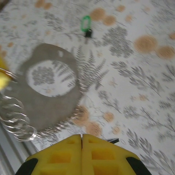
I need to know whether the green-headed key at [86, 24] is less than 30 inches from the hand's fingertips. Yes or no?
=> Yes
